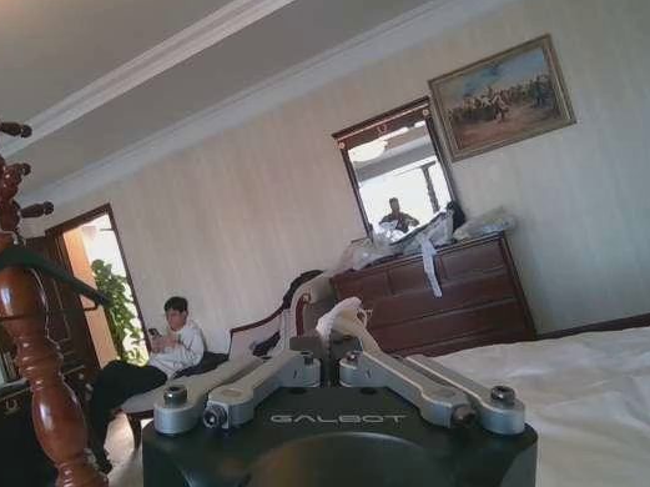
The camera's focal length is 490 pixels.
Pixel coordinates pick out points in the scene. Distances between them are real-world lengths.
Between the spot at (550, 376) and the spot at (361, 132), how far is it? No need to be exact. Answer: 2.6 m
Assess if the spot at (140, 231) is at a larger distance from the camera than the spot at (164, 44). Answer: yes
What's the depth to the spot at (361, 132)? No need to be exact. Answer: 3.7 m
Distance of the spot at (621, 156) from the lens? No need to be exact. Answer: 3.2 m
Need depth of the spot at (498, 378) from the camera. No need to be exact. Answer: 1.4 m
Is the spot at (550, 376) located more distant from the camera compared to the spot at (518, 169)? Answer: no
Roughly how far is the spot at (518, 169) from the spot at (164, 44) in the actual scene? No need to be exact. Answer: 2.5 m
